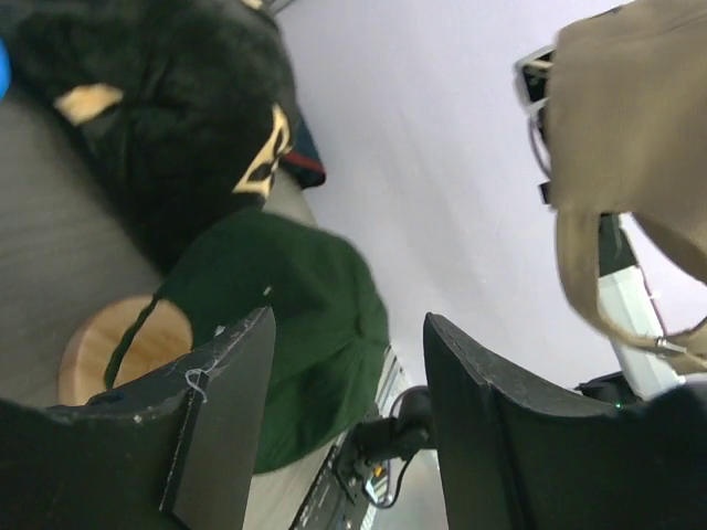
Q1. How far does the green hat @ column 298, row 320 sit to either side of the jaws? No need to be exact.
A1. 3 cm to the left

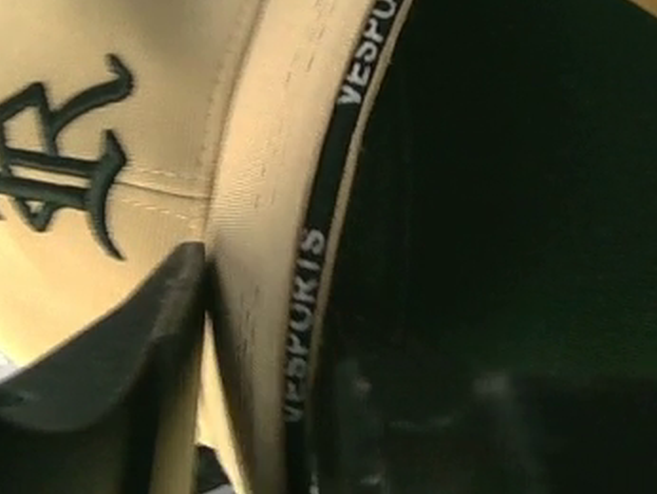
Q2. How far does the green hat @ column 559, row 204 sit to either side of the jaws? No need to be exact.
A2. 6 cm to the right

